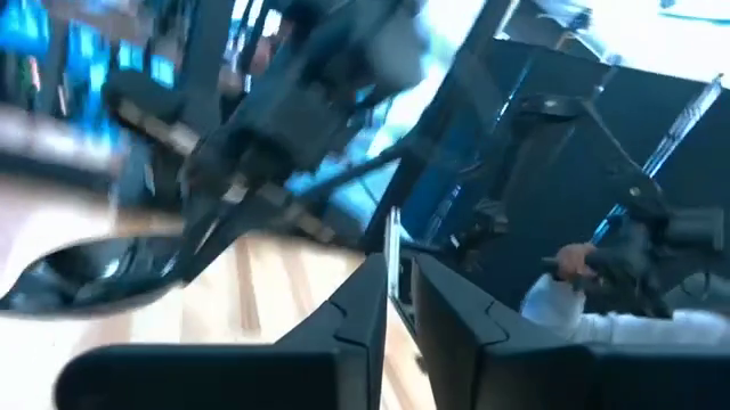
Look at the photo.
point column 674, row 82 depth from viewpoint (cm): 117
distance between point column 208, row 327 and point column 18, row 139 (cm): 36
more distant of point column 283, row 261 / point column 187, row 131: point column 283, row 261
